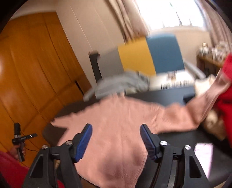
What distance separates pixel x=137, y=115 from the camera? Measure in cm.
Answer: 41.1
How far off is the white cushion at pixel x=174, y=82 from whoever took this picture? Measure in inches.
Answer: 25.5
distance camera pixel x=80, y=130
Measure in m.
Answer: 0.495
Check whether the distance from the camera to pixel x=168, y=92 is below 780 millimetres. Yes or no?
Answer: Yes.
